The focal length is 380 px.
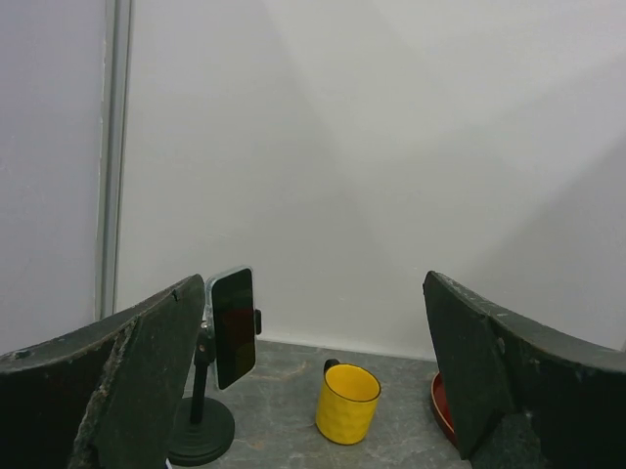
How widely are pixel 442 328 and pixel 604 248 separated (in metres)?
0.94

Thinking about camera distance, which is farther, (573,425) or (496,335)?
(496,335)

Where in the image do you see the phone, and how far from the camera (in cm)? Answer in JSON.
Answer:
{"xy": [233, 327], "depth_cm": 47.1}

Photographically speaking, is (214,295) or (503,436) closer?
(503,436)

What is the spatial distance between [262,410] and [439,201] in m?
0.51

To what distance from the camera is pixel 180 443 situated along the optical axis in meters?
0.50

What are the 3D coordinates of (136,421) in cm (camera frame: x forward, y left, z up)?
(9.3, 4.5, -4.6)

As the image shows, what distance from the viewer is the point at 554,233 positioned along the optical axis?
82.4cm

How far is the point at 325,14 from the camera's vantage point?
65.7 centimetres

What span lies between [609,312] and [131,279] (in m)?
1.08

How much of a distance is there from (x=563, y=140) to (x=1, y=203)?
3.055ft

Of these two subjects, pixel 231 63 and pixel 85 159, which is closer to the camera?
pixel 85 159

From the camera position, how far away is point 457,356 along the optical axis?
0.376 ft

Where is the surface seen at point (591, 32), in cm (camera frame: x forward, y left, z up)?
(70.9, -50.9, 38.0)

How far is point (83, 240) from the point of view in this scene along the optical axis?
0.64m

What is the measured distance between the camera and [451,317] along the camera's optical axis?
0.12 m

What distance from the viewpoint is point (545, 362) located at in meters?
0.07

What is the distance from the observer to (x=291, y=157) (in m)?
0.72
